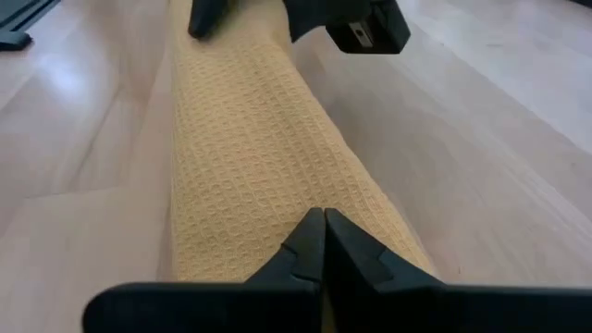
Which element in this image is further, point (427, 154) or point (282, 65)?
point (427, 154)

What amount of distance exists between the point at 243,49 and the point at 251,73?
0.59 inches

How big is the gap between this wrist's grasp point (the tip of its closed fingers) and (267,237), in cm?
2.2

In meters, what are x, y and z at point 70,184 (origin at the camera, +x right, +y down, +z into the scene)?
(-0.123, 0.009, 0.160)

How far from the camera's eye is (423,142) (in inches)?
7.64

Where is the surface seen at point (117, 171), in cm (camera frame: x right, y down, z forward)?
(-10.2, 0.2, 16.8)

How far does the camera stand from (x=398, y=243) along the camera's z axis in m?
0.10

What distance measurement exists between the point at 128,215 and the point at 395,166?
0.483 feet

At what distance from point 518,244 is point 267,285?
0.500ft

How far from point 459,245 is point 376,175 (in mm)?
55

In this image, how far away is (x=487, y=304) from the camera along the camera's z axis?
0.04 meters

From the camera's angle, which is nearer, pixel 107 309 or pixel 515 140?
pixel 107 309

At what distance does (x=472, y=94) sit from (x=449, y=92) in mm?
18

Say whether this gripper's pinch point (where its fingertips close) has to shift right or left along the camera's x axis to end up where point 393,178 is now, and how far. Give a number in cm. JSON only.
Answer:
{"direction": "right", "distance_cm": 4.4}

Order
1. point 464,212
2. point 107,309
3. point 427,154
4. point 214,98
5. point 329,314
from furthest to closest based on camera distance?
point 427,154
point 464,212
point 214,98
point 329,314
point 107,309

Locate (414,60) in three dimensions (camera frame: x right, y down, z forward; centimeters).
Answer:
(11.2, -10.3, 28.4)

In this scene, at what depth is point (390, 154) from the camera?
18.4 cm

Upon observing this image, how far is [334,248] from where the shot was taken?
83mm

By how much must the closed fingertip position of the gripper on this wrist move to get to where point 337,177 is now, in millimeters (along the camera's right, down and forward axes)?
(5, -15, 5)

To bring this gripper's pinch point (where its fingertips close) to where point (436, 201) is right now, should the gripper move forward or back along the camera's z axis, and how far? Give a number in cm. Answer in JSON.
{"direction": "forward", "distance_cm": 4.9}

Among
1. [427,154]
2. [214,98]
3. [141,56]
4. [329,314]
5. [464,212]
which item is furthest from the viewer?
[141,56]

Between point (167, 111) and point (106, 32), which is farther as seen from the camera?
point (106, 32)

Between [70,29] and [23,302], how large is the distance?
1.044 ft

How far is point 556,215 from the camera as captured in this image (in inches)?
6.03

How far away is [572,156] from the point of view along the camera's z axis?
0.618 feet

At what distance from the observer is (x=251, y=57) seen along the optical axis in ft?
0.46

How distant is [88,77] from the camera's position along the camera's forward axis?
0.24 metres
